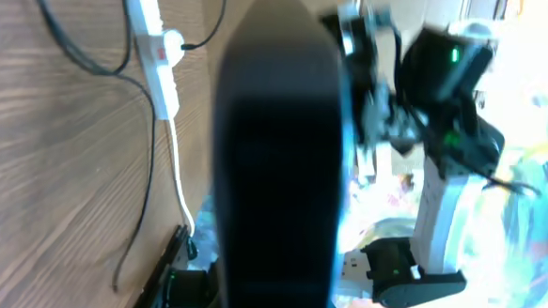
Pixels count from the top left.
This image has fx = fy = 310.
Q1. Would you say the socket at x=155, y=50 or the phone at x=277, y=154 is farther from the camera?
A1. The socket.

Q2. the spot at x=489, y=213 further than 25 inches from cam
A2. Yep

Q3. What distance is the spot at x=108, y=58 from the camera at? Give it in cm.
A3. 39.2 centimeters or so.

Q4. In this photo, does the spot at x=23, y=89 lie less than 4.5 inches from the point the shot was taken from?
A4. Nope

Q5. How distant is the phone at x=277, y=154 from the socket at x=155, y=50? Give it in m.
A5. Close to 0.484 meters.

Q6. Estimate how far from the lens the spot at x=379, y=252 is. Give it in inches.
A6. 18.7 inches.

